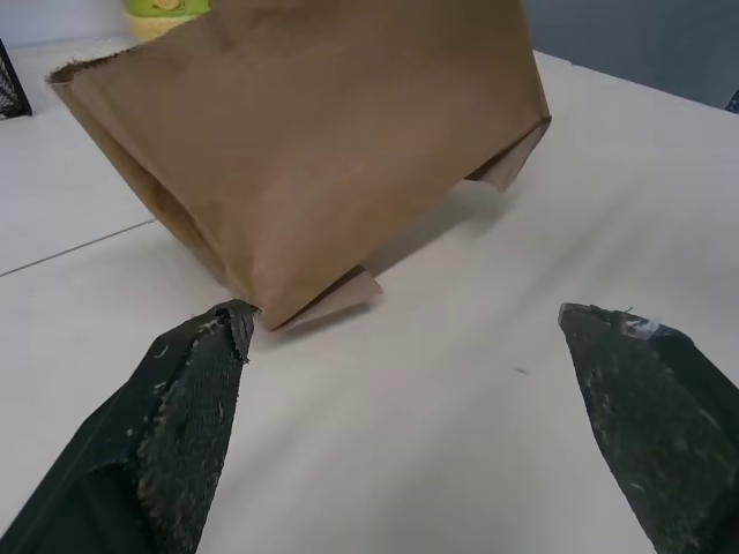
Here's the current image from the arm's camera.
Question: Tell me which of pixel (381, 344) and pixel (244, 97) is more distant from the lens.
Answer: pixel (381, 344)

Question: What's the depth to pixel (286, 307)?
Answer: 20.8 centimetres

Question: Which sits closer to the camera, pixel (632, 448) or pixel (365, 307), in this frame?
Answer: pixel (632, 448)

